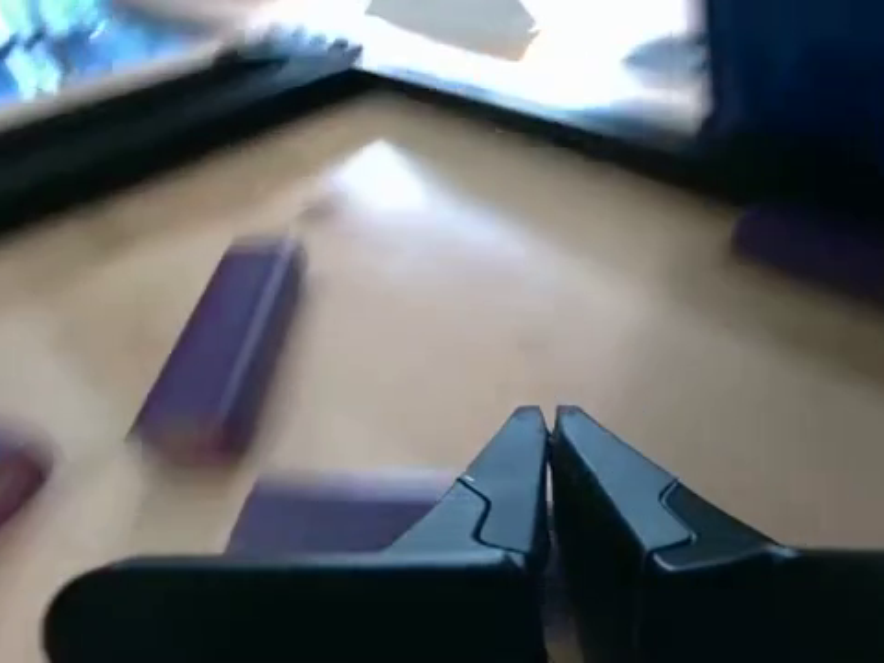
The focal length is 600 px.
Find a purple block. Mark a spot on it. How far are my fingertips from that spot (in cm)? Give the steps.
Where the fingertips would meet: at (555, 435), depth: about 10.9 cm
Purple block: at (203, 406), depth: about 14.0 cm
Forward = object depth - fingertip depth = 14.0 - 10.9 = 3.1 cm
Right of the fingertips: about -8.0 cm
Down from the fingertips: about -0.1 cm
Distance = sqrt(forward^2 + right^2 + down^2) = sqrt(3.1^2 + (-8.0)^2 + (-0.1)^2) = 8.6 cm
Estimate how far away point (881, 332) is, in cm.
17.2
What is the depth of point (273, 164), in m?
0.257
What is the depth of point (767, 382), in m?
0.161
